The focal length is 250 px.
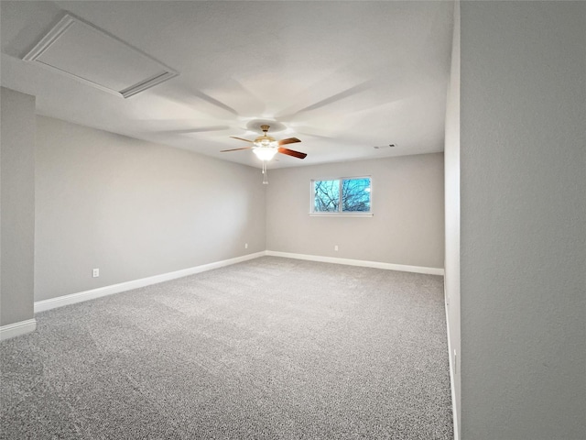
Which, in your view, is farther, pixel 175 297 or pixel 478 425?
pixel 175 297

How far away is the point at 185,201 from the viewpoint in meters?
4.71

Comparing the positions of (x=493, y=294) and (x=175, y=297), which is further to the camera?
(x=175, y=297)

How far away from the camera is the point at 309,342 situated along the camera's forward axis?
7.63ft

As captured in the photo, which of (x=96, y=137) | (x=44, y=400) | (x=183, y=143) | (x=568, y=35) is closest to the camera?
(x=568, y=35)

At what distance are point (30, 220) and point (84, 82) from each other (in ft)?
5.05

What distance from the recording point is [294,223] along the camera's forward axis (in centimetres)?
641

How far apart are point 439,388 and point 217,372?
1.59m

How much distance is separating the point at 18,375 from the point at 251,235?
4690 mm

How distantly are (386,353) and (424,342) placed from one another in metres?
0.45

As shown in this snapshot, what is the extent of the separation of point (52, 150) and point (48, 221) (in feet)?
2.91

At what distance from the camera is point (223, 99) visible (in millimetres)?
2502

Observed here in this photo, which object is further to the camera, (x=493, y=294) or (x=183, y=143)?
(x=183, y=143)

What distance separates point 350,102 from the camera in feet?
8.29

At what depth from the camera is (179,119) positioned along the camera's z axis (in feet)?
10.1

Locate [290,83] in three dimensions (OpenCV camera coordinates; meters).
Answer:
(-0.02, -1.20, 2.17)

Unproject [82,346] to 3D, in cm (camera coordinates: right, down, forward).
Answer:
(-189, 114, 222)

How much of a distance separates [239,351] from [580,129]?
8.17 feet

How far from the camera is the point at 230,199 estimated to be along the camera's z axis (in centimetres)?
571

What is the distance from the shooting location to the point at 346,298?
3492 mm

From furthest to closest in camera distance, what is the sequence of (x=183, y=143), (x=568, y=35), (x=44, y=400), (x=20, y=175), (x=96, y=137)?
1. (x=183, y=143)
2. (x=96, y=137)
3. (x=20, y=175)
4. (x=44, y=400)
5. (x=568, y=35)

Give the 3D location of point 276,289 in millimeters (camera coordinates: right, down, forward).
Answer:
(-254, 1094, 3900)

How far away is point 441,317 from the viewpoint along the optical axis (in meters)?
2.83
